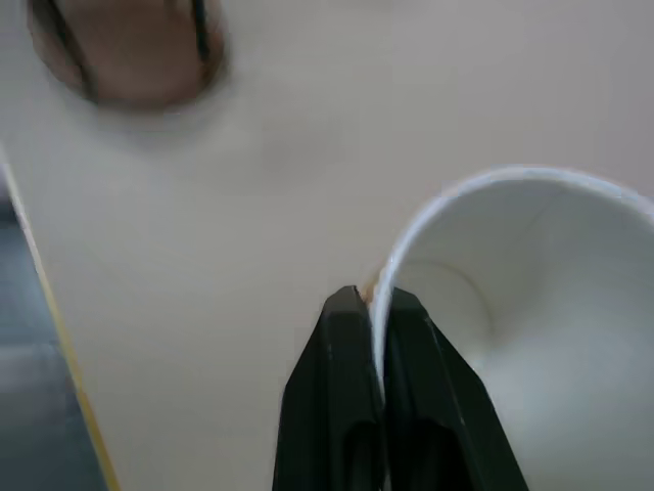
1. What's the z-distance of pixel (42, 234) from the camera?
0.193 meters
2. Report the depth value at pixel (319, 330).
0.072 meters
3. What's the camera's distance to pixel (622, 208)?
0.075 meters
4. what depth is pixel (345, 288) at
0.084 meters
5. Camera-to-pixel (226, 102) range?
0.228 meters
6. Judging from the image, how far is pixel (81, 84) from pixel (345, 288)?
0.205 meters
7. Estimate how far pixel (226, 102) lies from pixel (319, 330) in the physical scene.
0.192 meters
